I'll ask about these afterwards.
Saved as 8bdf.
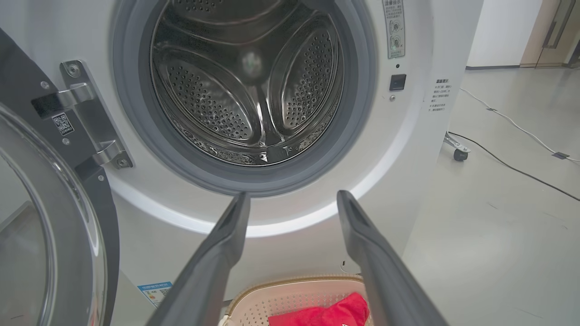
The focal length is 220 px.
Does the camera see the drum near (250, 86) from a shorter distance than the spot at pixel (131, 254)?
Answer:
No
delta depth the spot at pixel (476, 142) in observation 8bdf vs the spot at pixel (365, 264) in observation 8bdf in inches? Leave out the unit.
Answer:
40.6
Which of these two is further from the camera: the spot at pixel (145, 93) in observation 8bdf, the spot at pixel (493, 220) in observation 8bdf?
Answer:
spot at pixel (493, 220) in observation 8bdf
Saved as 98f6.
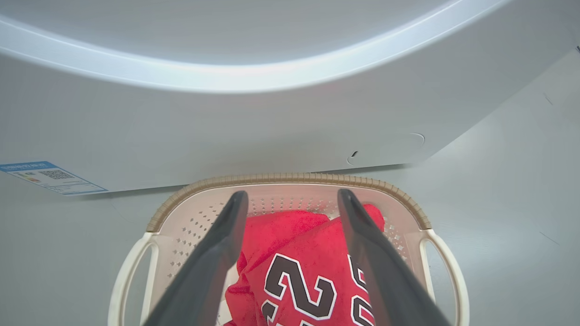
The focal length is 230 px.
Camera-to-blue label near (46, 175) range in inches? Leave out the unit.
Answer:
10.0
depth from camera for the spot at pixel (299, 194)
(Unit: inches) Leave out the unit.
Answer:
9.7
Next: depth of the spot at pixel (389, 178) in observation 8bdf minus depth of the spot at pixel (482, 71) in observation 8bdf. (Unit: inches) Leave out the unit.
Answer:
-84.7
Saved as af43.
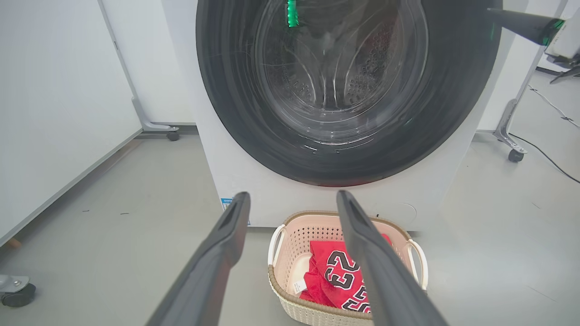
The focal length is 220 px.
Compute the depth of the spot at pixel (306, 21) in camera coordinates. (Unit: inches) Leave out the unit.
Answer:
15.2
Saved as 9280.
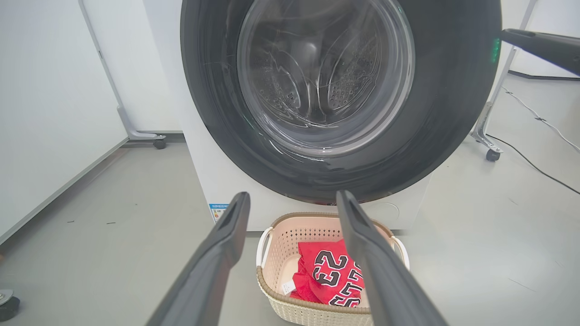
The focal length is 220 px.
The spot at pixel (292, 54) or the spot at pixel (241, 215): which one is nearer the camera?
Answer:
spot at pixel (241, 215)
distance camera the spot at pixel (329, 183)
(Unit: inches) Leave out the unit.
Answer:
18.5
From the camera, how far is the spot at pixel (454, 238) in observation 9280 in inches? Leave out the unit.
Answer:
25.8
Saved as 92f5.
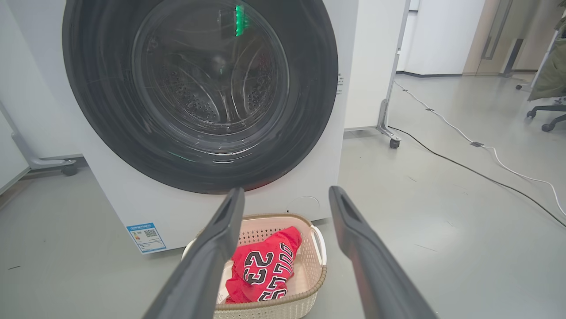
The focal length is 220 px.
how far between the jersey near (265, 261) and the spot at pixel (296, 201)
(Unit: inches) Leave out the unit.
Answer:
8.1
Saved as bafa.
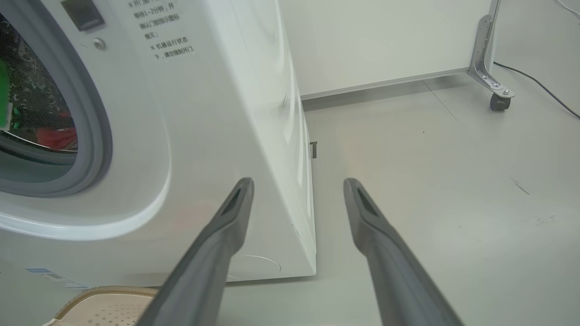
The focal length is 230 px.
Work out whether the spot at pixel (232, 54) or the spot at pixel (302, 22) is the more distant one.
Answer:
spot at pixel (302, 22)
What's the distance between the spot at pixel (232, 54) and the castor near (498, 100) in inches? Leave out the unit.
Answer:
31.6
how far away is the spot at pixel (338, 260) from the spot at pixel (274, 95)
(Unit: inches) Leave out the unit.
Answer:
13.3
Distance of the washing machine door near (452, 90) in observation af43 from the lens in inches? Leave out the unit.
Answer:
13.9
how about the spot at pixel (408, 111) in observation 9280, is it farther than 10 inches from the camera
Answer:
Yes
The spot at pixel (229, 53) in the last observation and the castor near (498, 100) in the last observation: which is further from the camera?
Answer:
castor near (498, 100) in the last observation
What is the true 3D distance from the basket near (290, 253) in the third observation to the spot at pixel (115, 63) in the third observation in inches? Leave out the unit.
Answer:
42.7
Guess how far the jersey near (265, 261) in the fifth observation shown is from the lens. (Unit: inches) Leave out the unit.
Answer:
18.5
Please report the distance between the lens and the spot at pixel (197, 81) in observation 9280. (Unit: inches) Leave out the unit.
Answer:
15.9
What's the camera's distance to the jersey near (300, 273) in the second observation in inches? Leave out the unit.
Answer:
8.2
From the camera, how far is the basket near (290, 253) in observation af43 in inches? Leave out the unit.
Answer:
21.7
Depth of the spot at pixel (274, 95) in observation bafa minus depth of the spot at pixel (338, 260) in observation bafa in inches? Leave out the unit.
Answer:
-5.8
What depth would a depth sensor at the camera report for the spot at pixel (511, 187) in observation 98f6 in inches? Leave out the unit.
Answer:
16.6
